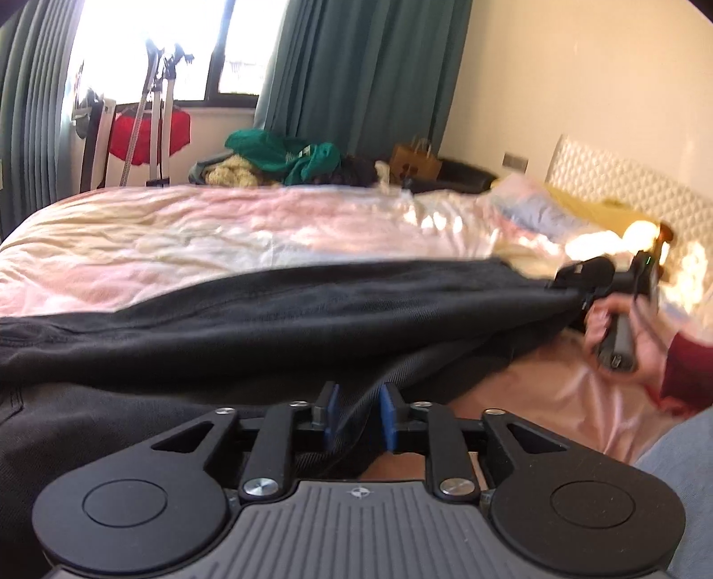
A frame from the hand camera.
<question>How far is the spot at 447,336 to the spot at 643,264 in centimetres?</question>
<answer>27 centimetres.</answer>
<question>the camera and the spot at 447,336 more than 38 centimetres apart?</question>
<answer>No.</answer>
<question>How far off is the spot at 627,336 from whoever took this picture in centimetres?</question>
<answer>26 centimetres.</answer>
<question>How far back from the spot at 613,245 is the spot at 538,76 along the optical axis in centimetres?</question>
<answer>54 centimetres.</answer>
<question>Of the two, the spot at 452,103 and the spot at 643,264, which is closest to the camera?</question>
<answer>The spot at 643,264.</answer>
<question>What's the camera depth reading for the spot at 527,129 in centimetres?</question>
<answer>159 centimetres.</answer>
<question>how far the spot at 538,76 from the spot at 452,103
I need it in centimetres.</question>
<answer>72 centimetres.</answer>
